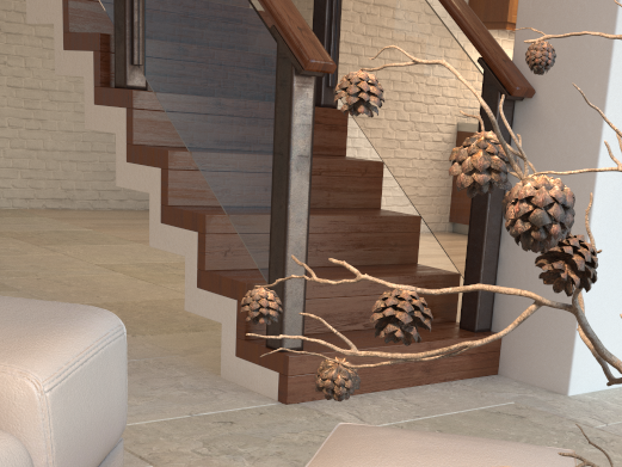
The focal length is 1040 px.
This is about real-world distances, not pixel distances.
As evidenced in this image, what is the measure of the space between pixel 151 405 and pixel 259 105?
1005 mm

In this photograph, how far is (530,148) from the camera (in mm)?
3818

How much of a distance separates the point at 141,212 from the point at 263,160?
18.7 feet

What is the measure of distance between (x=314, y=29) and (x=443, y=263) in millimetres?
2840

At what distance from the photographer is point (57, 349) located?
1.78m

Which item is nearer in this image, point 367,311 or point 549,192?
point 549,192

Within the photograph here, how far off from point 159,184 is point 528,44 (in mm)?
1394

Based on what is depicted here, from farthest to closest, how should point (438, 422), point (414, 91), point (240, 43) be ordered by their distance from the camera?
point (414, 91) > point (240, 43) > point (438, 422)

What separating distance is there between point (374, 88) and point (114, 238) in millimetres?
6549

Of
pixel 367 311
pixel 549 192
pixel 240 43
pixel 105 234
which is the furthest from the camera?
pixel 105 234

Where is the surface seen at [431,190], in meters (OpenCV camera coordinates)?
(0.47, -0.16, 4.15)

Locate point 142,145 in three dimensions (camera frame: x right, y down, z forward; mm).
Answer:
(-608, -306, 4068)

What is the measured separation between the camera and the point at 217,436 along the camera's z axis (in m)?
2.96

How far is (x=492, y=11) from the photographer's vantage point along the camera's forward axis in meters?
8.80

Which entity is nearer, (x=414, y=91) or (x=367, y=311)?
(x=367, y=311)

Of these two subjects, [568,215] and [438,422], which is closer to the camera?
[568,215]

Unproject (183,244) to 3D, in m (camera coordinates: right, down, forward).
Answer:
(-0.44, 0.05, 3.79)

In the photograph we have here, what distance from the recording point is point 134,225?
26.4 ft

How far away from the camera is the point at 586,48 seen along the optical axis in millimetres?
3626

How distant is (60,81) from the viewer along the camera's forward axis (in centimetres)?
867

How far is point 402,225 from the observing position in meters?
4.22

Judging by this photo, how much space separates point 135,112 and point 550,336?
171 cm

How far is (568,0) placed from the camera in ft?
12.1
